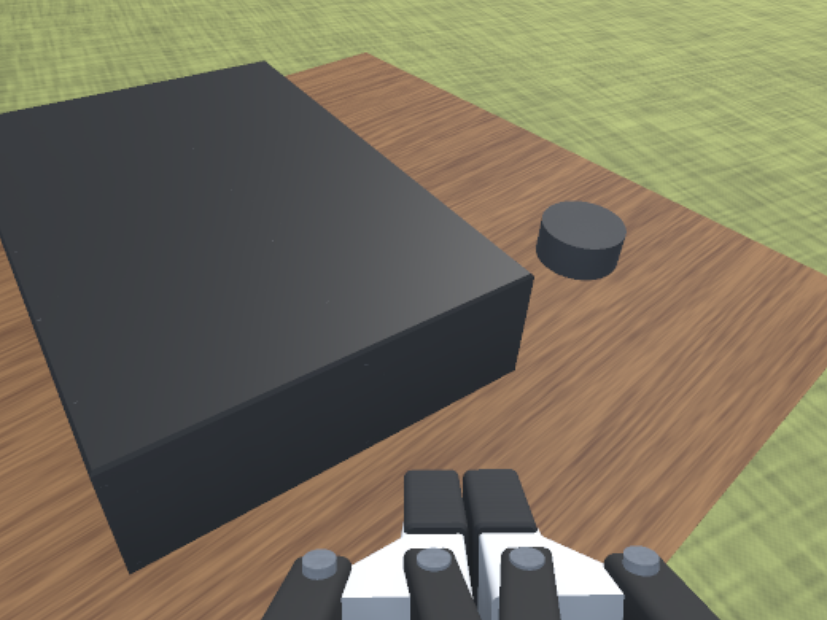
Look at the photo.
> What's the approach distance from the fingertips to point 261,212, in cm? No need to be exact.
~8 cm.
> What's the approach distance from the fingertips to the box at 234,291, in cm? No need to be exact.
~5 cm.
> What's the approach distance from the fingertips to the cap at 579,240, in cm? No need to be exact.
~11 cm.
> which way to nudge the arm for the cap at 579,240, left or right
Right.
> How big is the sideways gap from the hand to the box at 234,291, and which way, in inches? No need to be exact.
Left by 2 in.
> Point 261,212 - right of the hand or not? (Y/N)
N.
